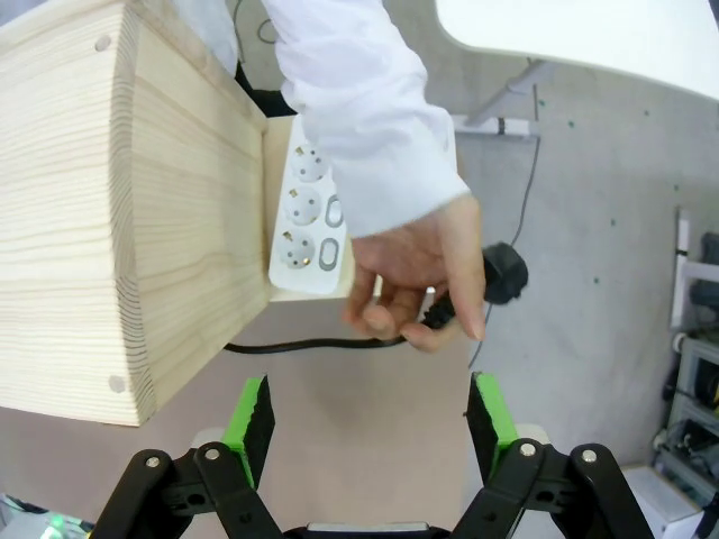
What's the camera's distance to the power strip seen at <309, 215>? About 38.1 centimetres from the camera.
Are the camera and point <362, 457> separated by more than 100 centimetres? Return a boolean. False
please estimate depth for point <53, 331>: Approximately 13.6 centimetres.
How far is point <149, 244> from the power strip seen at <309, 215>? About 22.4 centimetres.
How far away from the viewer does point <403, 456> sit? It's roughly 51.1 centimetres from the lens.
